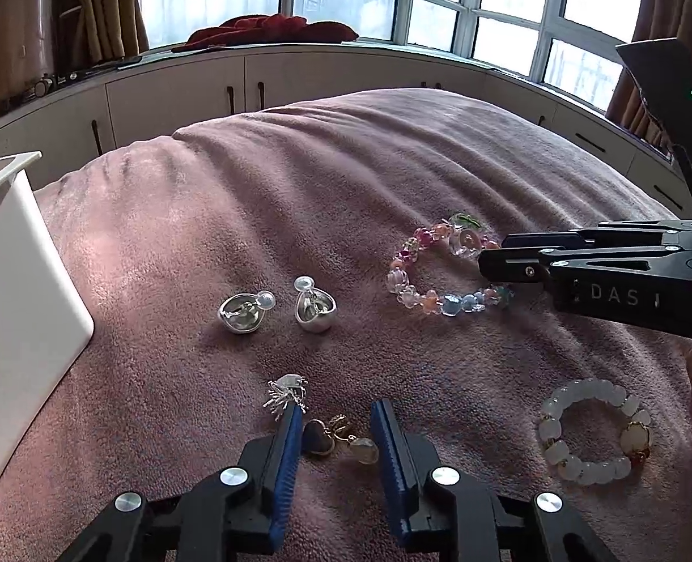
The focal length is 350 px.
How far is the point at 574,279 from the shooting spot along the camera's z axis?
0.105 metres

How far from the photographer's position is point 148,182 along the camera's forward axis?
0.812 ft

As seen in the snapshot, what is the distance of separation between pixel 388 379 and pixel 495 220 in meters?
0.147

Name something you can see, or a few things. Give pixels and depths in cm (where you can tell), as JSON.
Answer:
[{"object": "dark heart earring", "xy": [330, 440], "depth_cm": 11.2}, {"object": "white bead bracelet", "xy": [593, 430]}, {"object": "spiky silver earring", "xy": [287, 395]}]

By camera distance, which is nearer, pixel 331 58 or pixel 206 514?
pixel 206 514

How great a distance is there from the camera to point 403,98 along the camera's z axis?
0.428 meters

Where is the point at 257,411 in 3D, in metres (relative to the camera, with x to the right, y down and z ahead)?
(-0.033, 0.047, 0.119)

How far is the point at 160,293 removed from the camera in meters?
0.159

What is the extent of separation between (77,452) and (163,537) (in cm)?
7.8

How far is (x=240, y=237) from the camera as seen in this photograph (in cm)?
19.8

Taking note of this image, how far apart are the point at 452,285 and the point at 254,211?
130 mm

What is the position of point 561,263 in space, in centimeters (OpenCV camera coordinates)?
(8.3, -0.9, 11.6)

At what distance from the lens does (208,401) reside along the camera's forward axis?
0.120 meters

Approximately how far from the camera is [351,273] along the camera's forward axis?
0.580 ft

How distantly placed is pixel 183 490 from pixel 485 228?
0.696ft

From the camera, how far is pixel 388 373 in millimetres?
134

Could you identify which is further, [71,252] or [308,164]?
[308,164]

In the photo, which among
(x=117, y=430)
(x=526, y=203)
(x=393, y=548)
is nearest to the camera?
(x=393, y=548)
